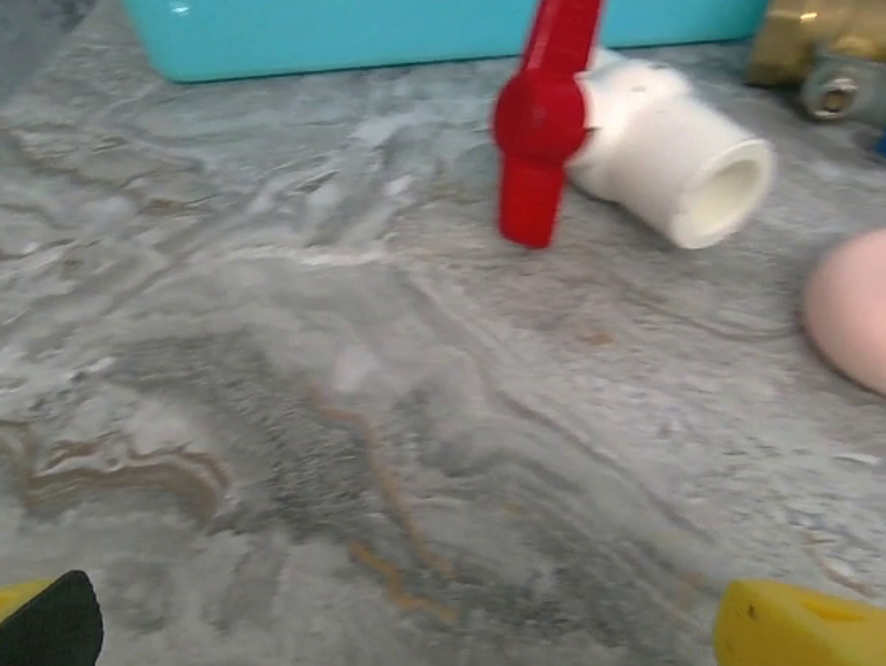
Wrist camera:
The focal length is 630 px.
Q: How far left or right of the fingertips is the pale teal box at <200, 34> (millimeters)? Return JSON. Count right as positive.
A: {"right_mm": -75}
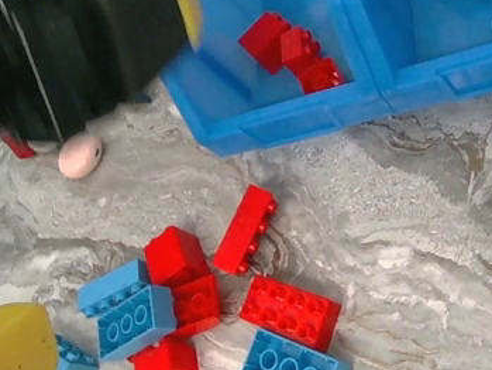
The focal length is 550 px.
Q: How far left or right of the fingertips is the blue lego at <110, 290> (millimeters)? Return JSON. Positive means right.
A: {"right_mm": -162}
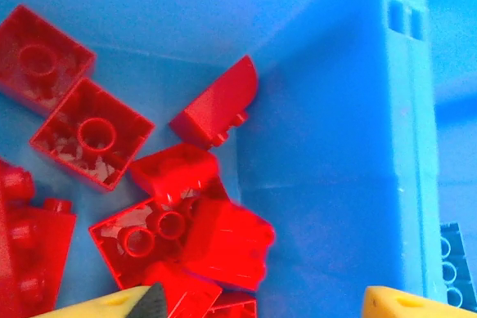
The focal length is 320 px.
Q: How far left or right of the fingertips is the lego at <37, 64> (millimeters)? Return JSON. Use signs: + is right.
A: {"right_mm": -91}
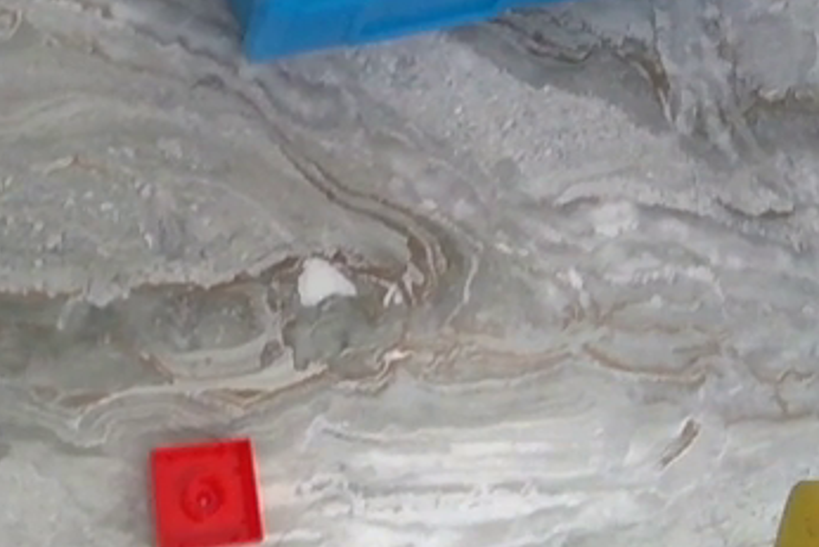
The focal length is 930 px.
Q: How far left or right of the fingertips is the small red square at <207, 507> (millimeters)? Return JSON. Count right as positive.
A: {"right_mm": -32}
